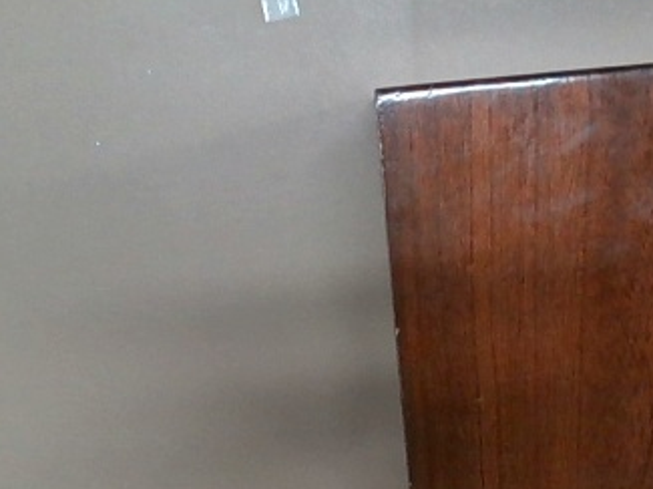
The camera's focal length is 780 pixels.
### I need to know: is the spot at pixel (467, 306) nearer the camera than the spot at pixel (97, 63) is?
yes

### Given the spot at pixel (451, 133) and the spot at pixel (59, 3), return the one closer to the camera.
the spot at pixel (451, 133)

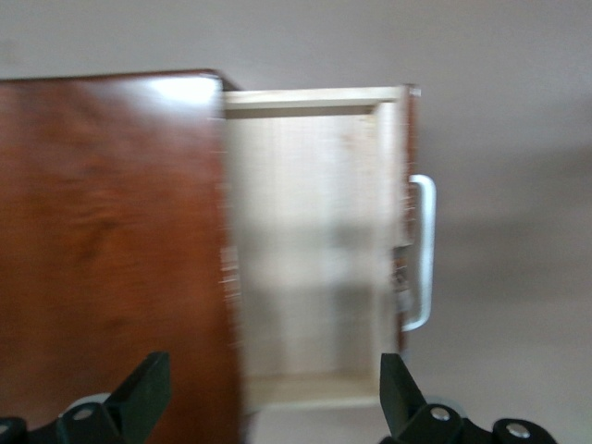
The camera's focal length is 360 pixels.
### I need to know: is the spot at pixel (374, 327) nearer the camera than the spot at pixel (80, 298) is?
no

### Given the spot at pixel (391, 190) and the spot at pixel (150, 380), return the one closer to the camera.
the spot at pixel (150, 380)

